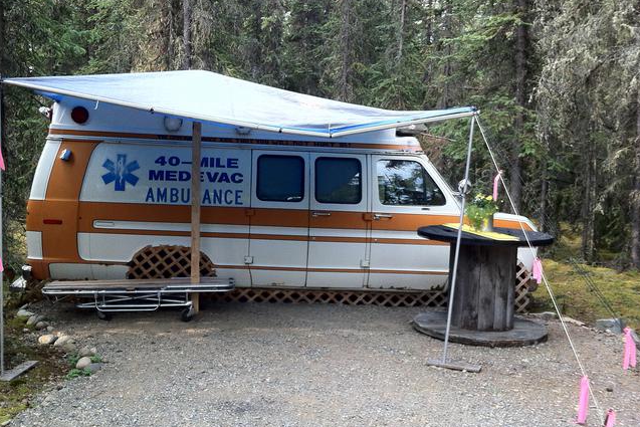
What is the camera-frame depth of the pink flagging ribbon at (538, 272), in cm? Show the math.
Edges: (538, 258), (537, 283)
Actual size across the line of sight ≈ 29.1 cm
Apparent size = √((538 - 537)² + (283 - 258)²) = 25 px
Focal length ≈ 580 px
Depth = focal length × actual size / apparent size = 580 × 29.1 / 25 = 675.1 cm
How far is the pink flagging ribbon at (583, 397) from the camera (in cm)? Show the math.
Edges: (586, 375), (581, 424)
Actual size across the line of sight ≈ 38.5 cm
Apparent size = √((586 - 581)² + (424 - 375)²) = 49 px
Depth = focal length × actual size / apparent size = 580 × 38.5 / 49 = 455.7 cm
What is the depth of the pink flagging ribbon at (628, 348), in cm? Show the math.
Edges: (628, 327), (628, 369)
Actual size across the line of sight ≈ 39.4 cm
Apparent size = 369 - 327 = 42 px
Depth = focal length × actual size / apparent size = 580 × 39.4 / 42 = 544.1 cm
